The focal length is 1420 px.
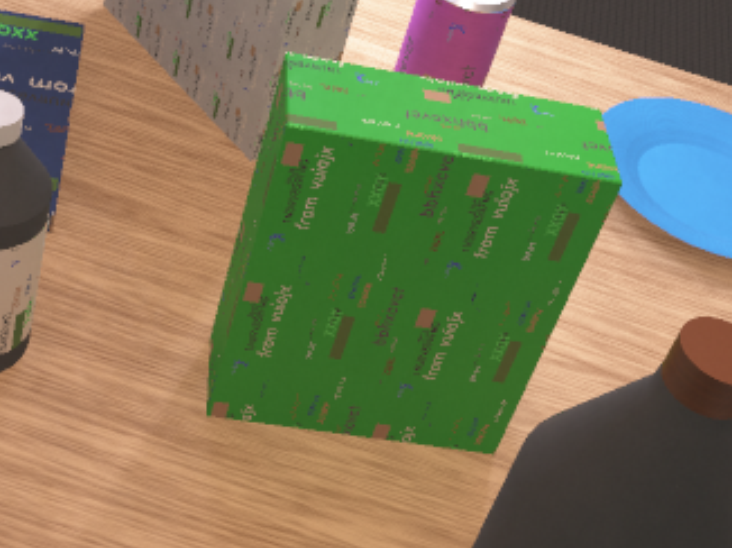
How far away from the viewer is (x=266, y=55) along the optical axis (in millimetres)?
923

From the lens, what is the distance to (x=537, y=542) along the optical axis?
48.9 cm

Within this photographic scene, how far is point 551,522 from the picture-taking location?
1.594 ft

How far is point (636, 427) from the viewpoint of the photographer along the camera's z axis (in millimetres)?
472

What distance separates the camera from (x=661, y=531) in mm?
471

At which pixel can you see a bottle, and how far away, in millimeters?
(607, 544), 475 millimeters

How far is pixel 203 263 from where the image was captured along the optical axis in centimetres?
88.6

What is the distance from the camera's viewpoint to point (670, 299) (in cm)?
97.8
